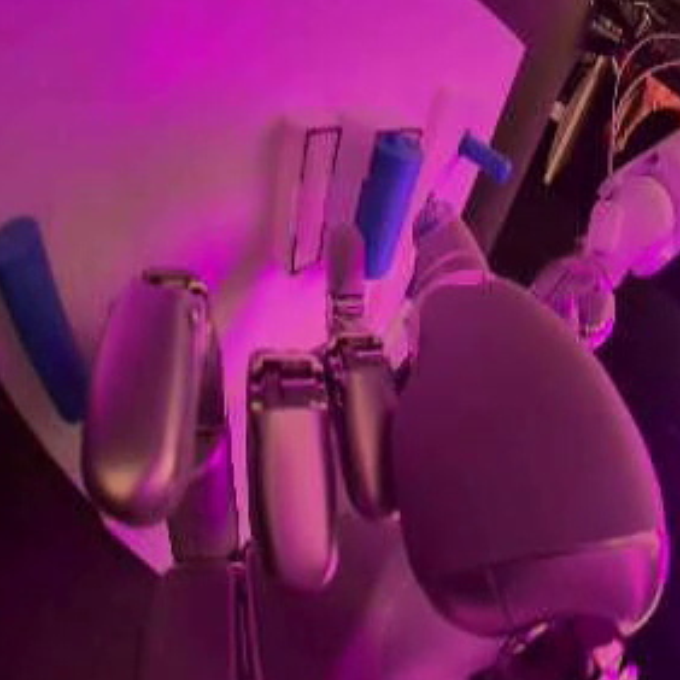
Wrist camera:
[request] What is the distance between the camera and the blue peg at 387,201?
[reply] 143 mm
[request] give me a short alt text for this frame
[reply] Robot hand over a pink-lit table with blue cylinders
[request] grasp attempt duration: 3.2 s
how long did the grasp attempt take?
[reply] The grasp attempt took 3.2 s.
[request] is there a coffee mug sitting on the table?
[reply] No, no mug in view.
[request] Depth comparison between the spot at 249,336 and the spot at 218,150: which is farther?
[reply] the spot at 249,336
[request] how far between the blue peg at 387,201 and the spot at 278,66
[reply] 69 mm
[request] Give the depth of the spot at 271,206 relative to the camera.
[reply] 128 mm
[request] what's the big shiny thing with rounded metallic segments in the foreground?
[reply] It's a robotic hand with jointed fingers.
